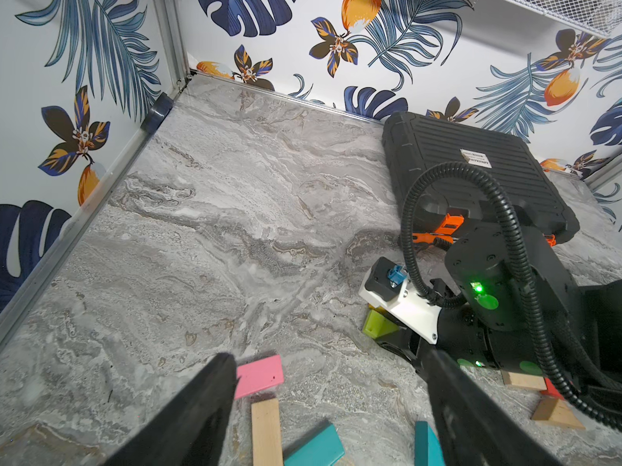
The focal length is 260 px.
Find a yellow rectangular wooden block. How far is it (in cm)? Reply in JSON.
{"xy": [518, 382], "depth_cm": 37.4}
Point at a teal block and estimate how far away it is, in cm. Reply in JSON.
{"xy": [321, 452], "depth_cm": 28.0}
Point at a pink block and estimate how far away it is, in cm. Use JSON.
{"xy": [261, 374], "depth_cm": 30.2}
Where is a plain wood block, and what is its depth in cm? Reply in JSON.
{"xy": [266, 426], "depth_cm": 28.0}
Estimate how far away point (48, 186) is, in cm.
34.8
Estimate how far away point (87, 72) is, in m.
0.37
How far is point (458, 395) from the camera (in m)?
0.08
